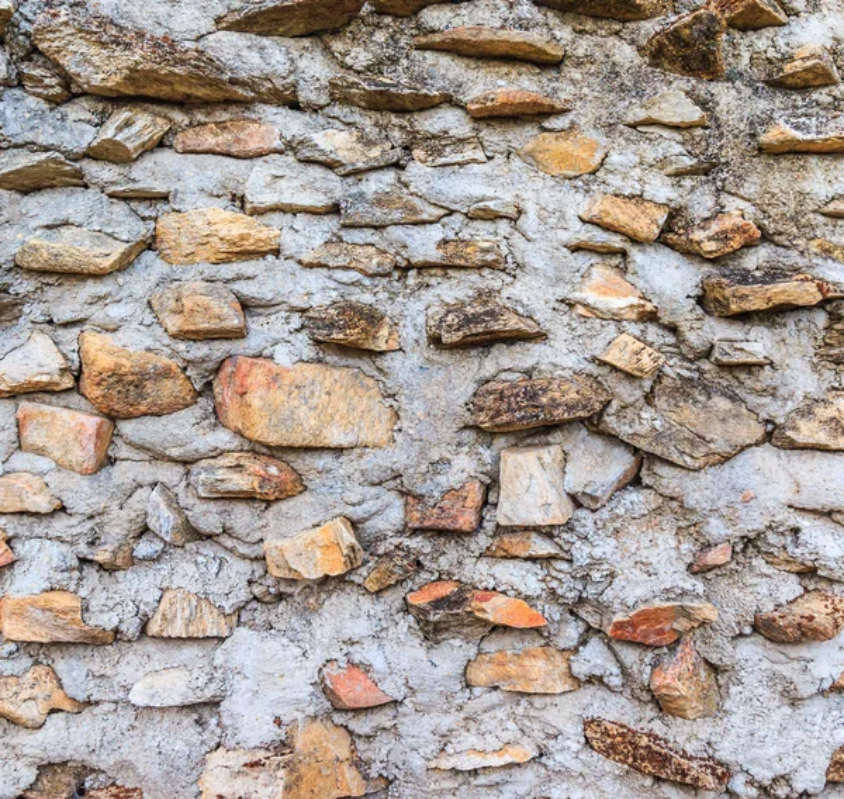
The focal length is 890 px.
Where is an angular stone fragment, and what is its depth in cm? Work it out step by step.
Pixel: (301, 404)
Edges: (214, 390), (395, 419)
Span in the image = sqrt((395 - 214)^2 + (419 - 390)^2) = 183 px
True span: about 28.3 cm
Depth = focal length * true span / span in the image = 890 * 28.3 / 183 = 137.6 cm
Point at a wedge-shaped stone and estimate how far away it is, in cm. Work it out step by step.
Pixel: (154, 62)
Edges: (33, 37), (294, 96)
Span in the image = sqrt((294 - 33)^2 + (96 - 37)^2) = 268 px
True span: about 40.6 cm
Depth = focal length * true span / span in the image = 890 * 40.6 / 268 = 134.8 cm
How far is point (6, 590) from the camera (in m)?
1.352
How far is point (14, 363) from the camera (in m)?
1.358
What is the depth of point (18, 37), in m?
1.347
